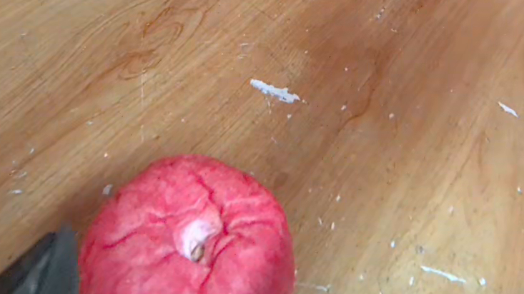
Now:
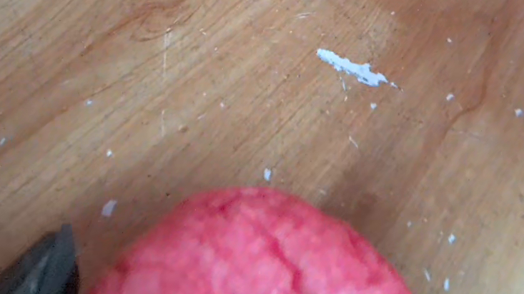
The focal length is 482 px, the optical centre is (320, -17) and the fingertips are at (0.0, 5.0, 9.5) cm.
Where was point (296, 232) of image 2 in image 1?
[211, 172]
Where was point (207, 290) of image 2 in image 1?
[163, 200]
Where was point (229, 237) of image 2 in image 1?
[174, 176]
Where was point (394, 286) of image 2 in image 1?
[266, 197]
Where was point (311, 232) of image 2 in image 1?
[219, 172]
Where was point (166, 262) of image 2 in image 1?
[140, 189]
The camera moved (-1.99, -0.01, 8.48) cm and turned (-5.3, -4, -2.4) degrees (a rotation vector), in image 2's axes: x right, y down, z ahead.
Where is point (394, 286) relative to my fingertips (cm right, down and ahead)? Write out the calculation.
In image 1: (266, 197)
Lens distortion: small
Corrected for the turn = (266, 197) rotated by (5.3, 4, 2.4) degrees = (294, 143)
Parallax in y = 143 - 286 = -143 px
Pixels from centre = 143 - (-17) = 160 px
Depth = (focal length × move down - pixels from centre × move ahead) / parallax = (482 × (-0.01) - 160 × 8.48) / (-143) = (-4.82 - 1356.8) / (-143) = -1361.62 / (-143) = 9.5 cm
Right of the camera ≈ 1.5 cm
Down from the camera ≈ 5.6 cm
From the fingertips = (right, down, depth) - fingertips = (1.5, 5.6, 9.5) - (0.0, 5.0, 9.5) = (1.5, 0.6, 0.0) cm
Would closing now pinch that exact spot? yes
